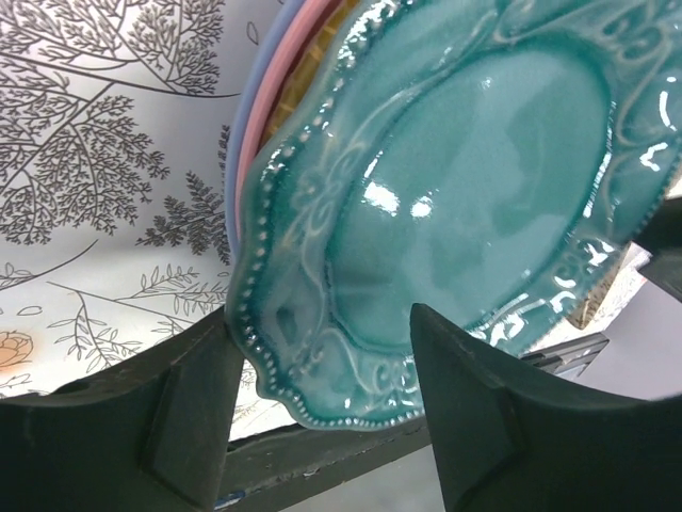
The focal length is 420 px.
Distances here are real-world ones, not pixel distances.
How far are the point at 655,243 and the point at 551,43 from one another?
0.134 meters

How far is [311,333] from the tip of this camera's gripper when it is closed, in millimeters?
10

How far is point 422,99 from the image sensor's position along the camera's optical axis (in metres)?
0.133

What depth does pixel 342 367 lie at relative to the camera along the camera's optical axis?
0.168 metres

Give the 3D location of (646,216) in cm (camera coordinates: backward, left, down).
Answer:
(-19.6, -14.9, -2.1)

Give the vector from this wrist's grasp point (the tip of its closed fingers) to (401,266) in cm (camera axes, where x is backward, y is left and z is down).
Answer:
(-2.1, -2.9, -1.5)

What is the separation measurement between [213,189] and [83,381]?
9.5cm

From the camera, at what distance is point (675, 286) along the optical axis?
187mm

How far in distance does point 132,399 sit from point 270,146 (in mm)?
66

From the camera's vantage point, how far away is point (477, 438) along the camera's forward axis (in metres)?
0.078

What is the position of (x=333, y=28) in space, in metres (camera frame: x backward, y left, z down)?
(-0.102, 0.000, -0.057)

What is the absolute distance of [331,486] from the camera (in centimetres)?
42.1

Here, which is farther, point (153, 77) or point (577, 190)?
point (577, 190)

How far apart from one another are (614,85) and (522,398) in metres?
0.164

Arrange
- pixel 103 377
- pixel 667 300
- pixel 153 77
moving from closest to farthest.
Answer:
1. pixel 103 377
2. pixel 153 77
3. pixel 667 300

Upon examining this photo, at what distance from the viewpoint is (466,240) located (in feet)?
0.616

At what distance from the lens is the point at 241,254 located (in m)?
0.116

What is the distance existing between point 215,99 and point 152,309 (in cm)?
9.0

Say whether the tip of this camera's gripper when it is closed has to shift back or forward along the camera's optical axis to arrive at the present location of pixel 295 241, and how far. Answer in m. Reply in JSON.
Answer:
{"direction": "back", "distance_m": 0.030}

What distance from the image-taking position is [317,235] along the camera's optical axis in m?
0.126

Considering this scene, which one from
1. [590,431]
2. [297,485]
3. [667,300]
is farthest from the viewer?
[667,300]

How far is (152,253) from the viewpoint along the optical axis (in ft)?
0.525

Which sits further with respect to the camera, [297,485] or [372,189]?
[297,485]

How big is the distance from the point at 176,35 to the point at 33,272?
91mm

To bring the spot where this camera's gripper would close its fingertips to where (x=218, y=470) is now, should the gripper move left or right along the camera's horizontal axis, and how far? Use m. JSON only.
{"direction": "left", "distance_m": 0.029}

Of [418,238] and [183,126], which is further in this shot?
[418,238]

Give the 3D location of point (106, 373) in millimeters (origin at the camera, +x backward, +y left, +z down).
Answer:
(-83, 45, 23)
